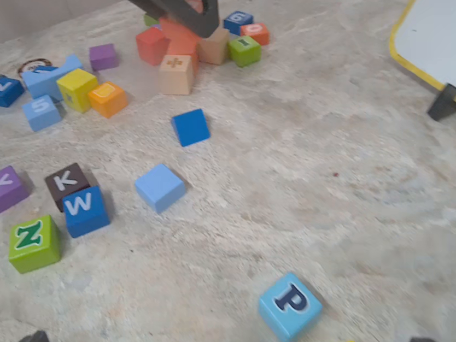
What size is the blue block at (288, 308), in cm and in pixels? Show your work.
Physical size ~ 3.2 cm
Endpoints: (270, 327), (308, 289)
Size in pixels = sqrt((308 - 270)**2 + (327 - 289)**2) = 54 px
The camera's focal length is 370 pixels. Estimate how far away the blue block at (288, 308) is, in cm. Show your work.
Distance from the camera = focal length * physical size / size in pixels = 370 * 3.2 / 54 = 21.9 cm
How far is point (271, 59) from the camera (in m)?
0.455
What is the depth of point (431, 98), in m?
0.380
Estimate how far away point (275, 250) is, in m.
0.275
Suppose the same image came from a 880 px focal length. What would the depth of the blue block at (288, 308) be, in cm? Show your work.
Distance from the camera = focal length * physical size / size in pixels = 880 * 3.2 / 54 = 52.1 cm
